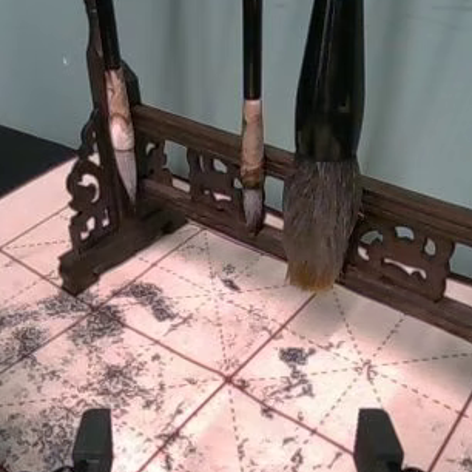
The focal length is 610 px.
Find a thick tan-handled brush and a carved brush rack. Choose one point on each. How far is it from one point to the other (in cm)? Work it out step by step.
Thick tan-handled brush: pixel (321, 204), depth ≈ 23.2 cm
Carved brush rack: pixel (411, 229), depth ≈ 24.4 cm
Gap in the image plane ≈ 3.9 cm
Depth gap = 24.4 - 23.2 = 1.2 cm
Distance = √(gap in the image plane² + depth gap²) = √(3.9² + 1.2²) = 4.1 cm
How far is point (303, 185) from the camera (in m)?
0.234
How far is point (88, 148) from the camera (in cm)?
33.5
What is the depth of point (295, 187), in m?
0.237
